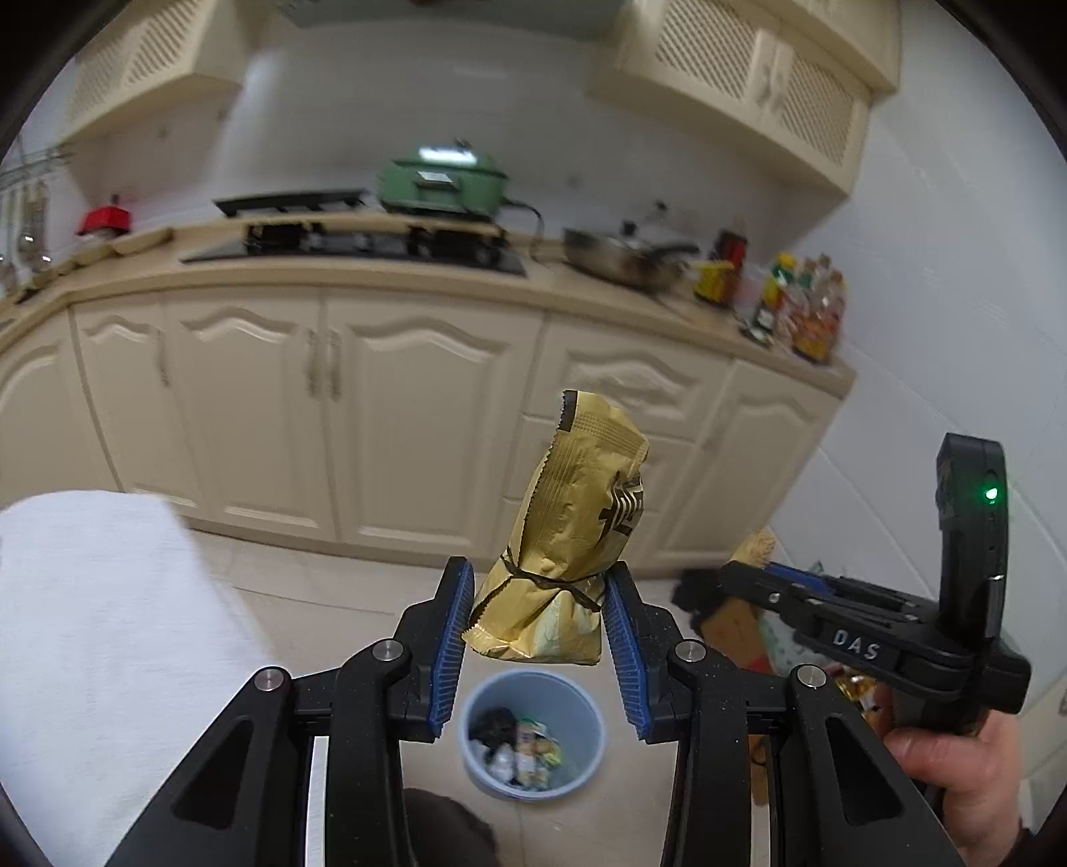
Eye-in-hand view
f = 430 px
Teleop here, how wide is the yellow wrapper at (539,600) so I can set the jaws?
0.029 metres.
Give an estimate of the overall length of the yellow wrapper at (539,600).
0.068 metres.
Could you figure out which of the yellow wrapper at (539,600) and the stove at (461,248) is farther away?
The stove.
